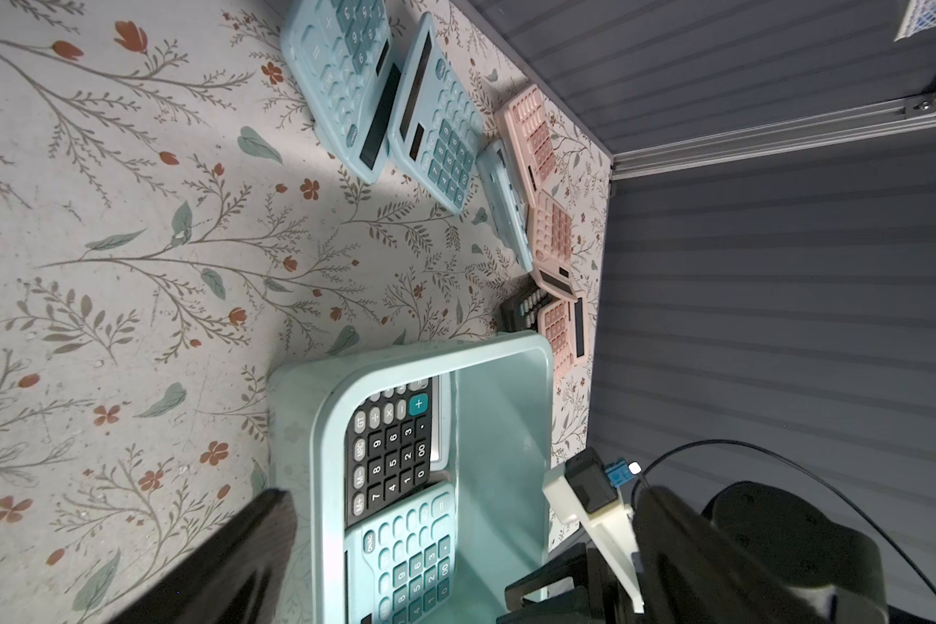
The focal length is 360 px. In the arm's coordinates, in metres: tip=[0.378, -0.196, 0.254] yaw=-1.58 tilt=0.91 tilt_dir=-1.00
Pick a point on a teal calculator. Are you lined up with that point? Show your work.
Teal calculator: at (401, 546)
Spot straight below the gripper: (212, 372)
Gap right in the image ≈ 0.134 m
Gap up in the image ≈ -0.164 m
Image right, in the arm's axes = (cos(yaw), sin(yaw)) = (cos(-1.58), sin(-1.58)) = (-0.009, -1.000)
Image up, in the arm's axes = (-sin(yaw), cos(yaw)) = (1.000, -0.009)
Move = gap right · image right + gap up · image up = 0.134 · (-0.009, -1.000) + (-0.164) · (1.000, -0.009) = (-0.165, -0.133) m
New position = tip + move = (0.378, -0.196) + (-0.165, -0.133) = (0.213, -0.329) m
Distance to move = √((-0.165)² + (-0.133)²) = 0.212 m
Lined up (within 0.02 m)? 0.212 ≥ 0.02, so no
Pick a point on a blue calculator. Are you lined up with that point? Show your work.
Blue calculator: at (437, 120)
Spot straight below the gripper: (212, 372)
Gap right in the image ≈ 0.180 m
Gap up in the image ≈ 0.210 m
Image right, in the arm's axes = (cos(yaw), sin(yaw)) = (cos(-1.58), sin(-1.58)) = (-0.009, -1.000)
Image up, in the arm's axes = (-sin(yaw), cos(yaw)) = (1.000, -0.009)
Move = gap right · image right + gap up · image up = 0.180 · (-0.009, -1.000) + 0.210 · (1.000, -0.009) = (0.208, -0.182) m
New position = tip + move = (0.378, -0.196) + (0.208, -0.182) = (0.586, -0.378) m
Distance to move = √(0.208² + (-0.182)²) = 0.276 m
Lined up (within 0.02 m)? 0.276 ≥ 0.02, so no
